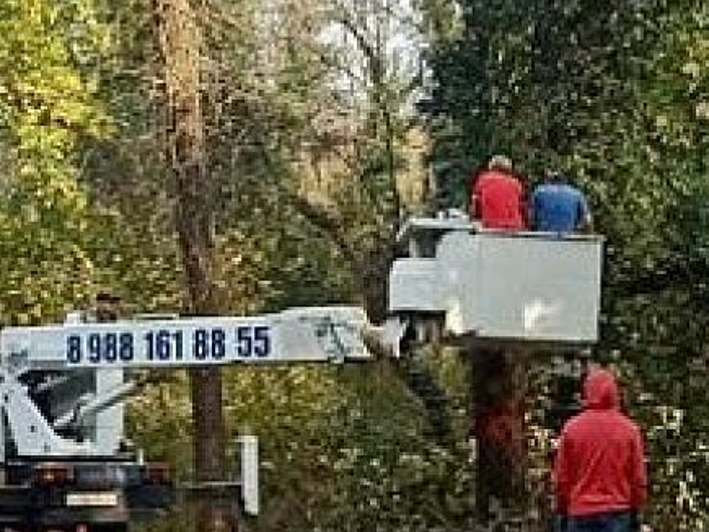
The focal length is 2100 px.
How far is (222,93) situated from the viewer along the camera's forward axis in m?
29.1

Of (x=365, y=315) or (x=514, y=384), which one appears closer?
(x=365, y=315)

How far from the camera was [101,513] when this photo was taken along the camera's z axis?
22.4m

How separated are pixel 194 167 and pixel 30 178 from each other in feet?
10.3

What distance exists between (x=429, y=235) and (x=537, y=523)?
243 inches

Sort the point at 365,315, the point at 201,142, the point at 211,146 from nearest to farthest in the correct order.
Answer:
the point at 365,315 < the point at 201,142 < the point at 211,146

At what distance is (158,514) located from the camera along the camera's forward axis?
24.8 metres

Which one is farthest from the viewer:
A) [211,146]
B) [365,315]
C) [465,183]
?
[211,146]

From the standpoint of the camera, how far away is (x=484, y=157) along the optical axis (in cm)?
2125

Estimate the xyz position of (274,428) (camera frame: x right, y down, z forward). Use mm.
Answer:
(-1134, 2319, 30191)

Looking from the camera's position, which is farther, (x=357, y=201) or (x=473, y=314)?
(x=357, y=201)

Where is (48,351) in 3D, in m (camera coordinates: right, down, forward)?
(-3.13, 0.88, 21.83)

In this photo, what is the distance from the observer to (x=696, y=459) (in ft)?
75.9

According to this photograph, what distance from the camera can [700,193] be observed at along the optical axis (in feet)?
71.2

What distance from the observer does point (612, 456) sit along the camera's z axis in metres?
13.8

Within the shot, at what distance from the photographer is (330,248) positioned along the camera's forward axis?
33616 millimetres

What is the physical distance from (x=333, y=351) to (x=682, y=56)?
5.01m

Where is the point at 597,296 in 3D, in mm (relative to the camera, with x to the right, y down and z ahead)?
(1662, 207, 14302)

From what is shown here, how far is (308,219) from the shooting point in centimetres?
3343

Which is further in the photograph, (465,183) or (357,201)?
(357,201)

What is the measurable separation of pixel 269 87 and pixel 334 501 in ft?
33.7

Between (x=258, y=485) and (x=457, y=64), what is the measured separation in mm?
5281

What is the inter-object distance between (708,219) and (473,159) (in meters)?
2.79
